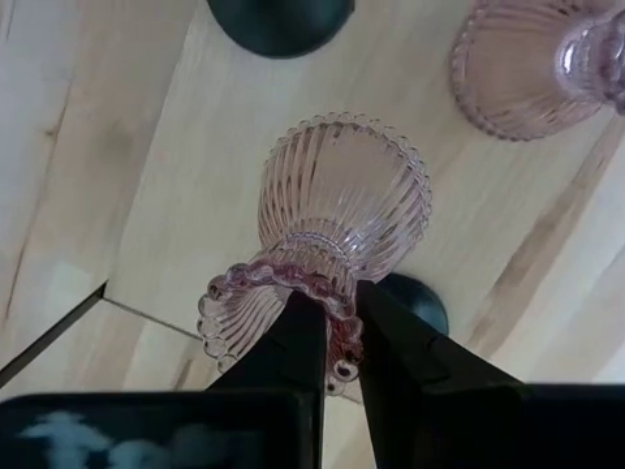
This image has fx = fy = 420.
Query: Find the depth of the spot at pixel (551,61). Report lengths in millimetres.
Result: Its depth is about 159 millimetres.
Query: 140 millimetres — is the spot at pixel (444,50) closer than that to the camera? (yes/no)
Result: No
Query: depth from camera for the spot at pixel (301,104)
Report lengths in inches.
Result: Roughly 8.2 inches from the viewpoint.
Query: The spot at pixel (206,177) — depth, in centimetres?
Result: That's 22.0 centimetres.
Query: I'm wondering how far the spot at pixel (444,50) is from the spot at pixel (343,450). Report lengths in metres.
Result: That's roughly 0.292 metres.
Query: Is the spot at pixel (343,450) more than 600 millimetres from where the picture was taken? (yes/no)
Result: No
